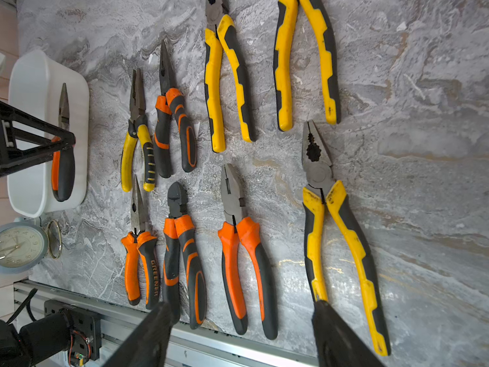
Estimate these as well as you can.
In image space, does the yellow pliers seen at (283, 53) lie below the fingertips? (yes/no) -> No.
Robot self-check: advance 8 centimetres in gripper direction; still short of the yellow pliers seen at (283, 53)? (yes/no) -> Yes
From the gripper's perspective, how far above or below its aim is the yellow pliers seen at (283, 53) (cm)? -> 10.5 centimetres up relative to the gripper axis.
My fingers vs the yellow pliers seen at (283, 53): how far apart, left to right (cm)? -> Probably 3.2 centimetres to the right.
